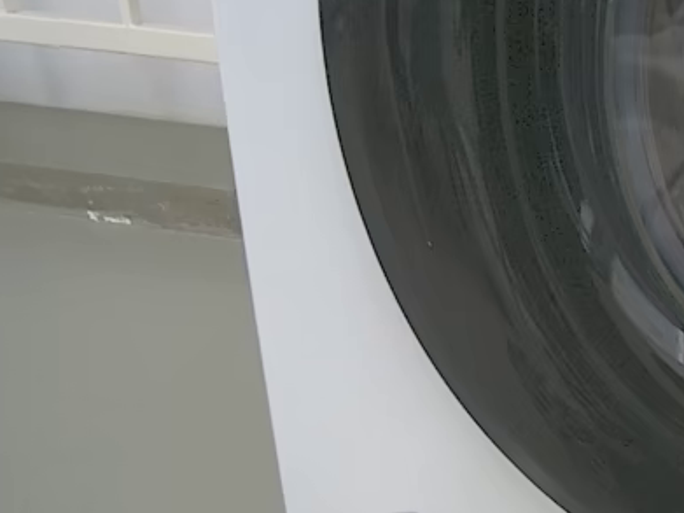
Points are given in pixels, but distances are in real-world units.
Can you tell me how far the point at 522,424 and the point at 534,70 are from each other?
131mm

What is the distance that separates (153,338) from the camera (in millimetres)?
924

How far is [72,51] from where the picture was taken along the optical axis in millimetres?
1208

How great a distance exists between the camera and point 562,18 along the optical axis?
0.288m

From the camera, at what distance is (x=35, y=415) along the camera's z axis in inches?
32.79

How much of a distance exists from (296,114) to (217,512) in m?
0.453

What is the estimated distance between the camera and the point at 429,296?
0.314m

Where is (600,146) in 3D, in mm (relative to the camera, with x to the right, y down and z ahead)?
(92, -42, 310)

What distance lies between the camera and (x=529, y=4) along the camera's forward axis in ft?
0.925

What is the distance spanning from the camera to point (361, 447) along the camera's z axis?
1.300 feet

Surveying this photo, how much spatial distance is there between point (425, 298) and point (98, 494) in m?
0.502

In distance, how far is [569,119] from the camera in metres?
0.302

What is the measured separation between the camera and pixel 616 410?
0.316 meters

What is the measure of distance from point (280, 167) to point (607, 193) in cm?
12.0

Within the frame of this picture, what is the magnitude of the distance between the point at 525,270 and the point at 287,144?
0.314 feet

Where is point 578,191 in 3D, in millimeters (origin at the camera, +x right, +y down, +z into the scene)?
(83, -25, 309)

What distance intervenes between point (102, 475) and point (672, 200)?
56.6 centimetres

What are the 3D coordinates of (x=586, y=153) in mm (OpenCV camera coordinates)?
(86, -39, 308)
